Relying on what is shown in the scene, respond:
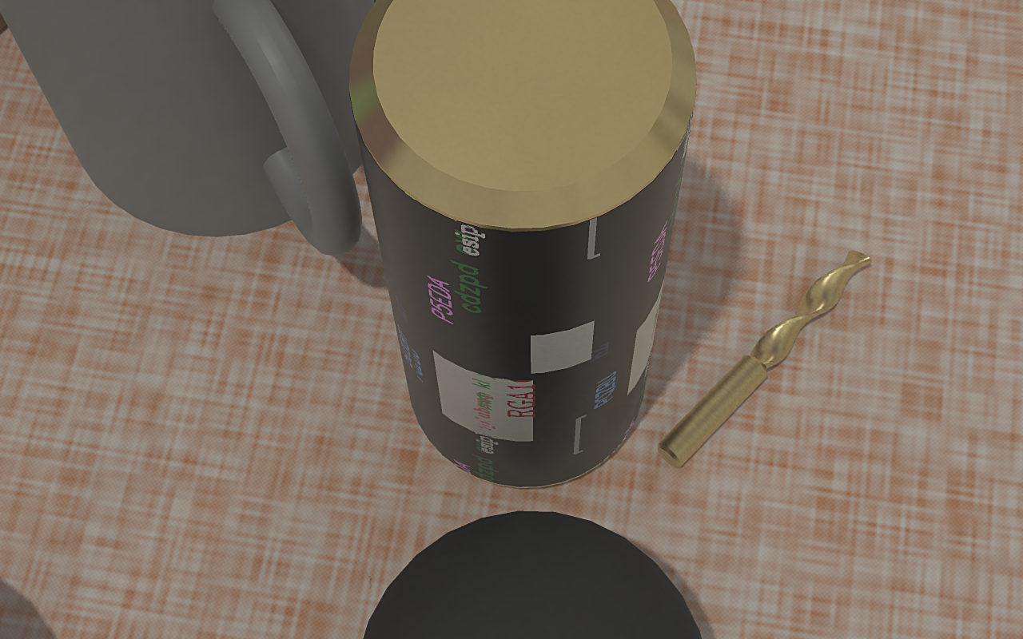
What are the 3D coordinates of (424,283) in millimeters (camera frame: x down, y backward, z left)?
(-6, -266, 14)

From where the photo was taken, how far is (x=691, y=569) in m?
0.347

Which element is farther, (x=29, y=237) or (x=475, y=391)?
(x=29, y=237)

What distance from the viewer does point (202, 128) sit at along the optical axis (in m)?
0.335

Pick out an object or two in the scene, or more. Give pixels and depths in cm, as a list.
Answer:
- mug (204, 110): 32.9 cm
- can (524, 216): 23.5 cm

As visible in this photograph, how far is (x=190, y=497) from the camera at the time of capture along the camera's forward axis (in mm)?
355

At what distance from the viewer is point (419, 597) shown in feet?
0.943

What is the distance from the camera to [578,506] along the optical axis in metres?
0.353

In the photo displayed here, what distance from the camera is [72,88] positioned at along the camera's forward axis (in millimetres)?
329

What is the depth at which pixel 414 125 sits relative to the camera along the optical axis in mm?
238

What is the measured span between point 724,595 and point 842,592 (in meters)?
0.025

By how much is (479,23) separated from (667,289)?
141 millimetres

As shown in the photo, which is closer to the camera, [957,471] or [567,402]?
[567,402]

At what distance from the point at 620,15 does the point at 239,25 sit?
0.081m

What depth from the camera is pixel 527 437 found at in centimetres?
32.0

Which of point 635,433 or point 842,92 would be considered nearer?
point 635,433

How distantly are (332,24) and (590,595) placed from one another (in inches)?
5.15

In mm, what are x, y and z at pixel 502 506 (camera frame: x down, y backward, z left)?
(41, -354, 2)
